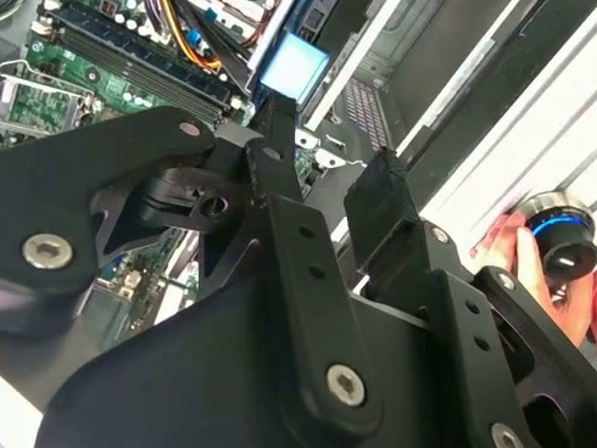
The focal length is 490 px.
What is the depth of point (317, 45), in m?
0.21
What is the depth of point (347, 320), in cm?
7.3
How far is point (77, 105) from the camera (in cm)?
37.6
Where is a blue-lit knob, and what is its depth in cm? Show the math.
Location: (556, 239)
Opposite edges: (544, 192), (582, 276)
Apparent size = sqrt((582 - 544)^2 + (276 - 192)^2) = 92 px
Physical size ≈ 7.7 cm
Distance = focal length * physical size / apparent size = 490 * 7.7 / 92 = 41.0 cm
